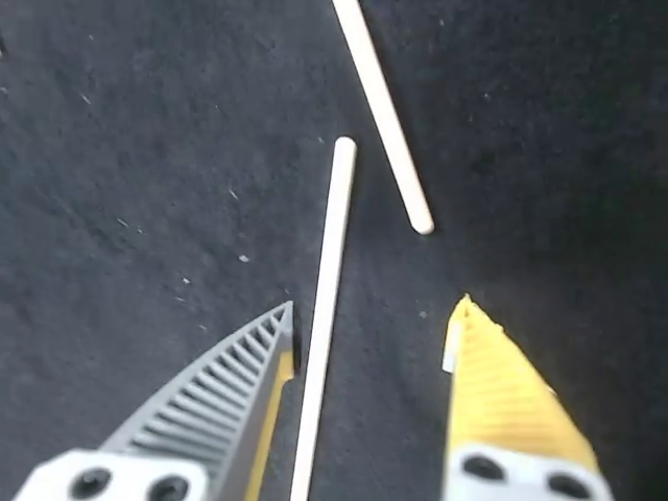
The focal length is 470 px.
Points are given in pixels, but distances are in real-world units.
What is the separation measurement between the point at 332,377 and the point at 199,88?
0.341 ft

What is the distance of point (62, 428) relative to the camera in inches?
7.55

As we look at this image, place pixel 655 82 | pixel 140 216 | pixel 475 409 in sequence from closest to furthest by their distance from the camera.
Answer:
pixel 475 409 → pixel 655 82 → pixel 140 216

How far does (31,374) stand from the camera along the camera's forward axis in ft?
0.615

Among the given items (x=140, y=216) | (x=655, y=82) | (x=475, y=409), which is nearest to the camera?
(x=475, y=409)

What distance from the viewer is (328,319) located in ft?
0.518

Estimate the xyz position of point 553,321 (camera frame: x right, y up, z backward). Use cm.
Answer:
(7.1, -2.4, -14.6)

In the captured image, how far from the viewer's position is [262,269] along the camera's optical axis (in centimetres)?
15.8

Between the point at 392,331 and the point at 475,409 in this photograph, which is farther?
the point at 392,331

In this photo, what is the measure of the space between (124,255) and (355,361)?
3.46 inches

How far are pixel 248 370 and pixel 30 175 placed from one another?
0.116m

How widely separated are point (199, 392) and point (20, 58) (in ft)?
0.426

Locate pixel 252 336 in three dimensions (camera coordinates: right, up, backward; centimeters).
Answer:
(-1.7, -2.2, -11.3)

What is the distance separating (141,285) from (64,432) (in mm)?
78

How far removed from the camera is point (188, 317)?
0.168 meters

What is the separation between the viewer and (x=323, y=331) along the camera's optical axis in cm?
15.9

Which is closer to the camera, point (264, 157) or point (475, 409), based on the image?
point (475, 409)

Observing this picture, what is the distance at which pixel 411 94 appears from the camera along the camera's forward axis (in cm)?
13.6

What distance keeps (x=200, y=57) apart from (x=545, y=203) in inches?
4.34

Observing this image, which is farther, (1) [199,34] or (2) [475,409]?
(1) [199,34]

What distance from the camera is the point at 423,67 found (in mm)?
133

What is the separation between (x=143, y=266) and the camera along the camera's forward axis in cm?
16.5

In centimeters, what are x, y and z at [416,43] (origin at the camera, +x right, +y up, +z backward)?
(2.6, 5.6, -13.2)
